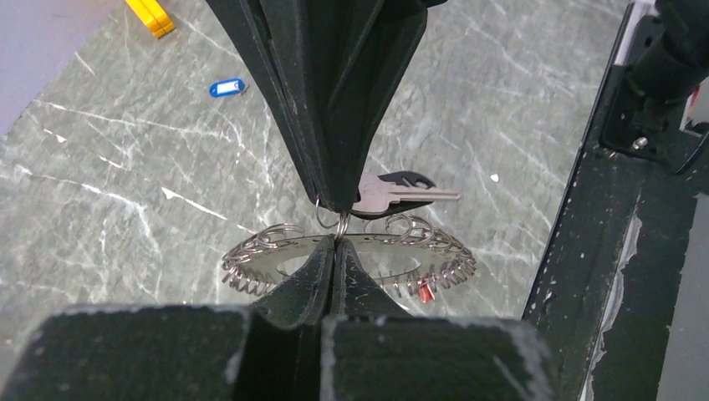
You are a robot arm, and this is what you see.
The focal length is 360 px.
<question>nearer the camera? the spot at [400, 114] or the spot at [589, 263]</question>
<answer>The spot at [589, 263]</answer>
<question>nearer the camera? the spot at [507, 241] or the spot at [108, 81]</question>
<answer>The spot at [507, 241]</answer>
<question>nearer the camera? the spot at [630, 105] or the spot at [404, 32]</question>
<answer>The spot at [404, 32]</answer>
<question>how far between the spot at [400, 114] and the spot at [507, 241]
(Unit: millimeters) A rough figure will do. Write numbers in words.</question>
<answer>One hundred ninety-four millimetres</answer>
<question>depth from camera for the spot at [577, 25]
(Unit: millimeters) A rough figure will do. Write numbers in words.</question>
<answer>Four hundred sixty-three millimetres</answer>
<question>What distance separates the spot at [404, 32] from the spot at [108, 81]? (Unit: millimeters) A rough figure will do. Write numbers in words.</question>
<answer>Five hundred forty-eight millimetres</answer>
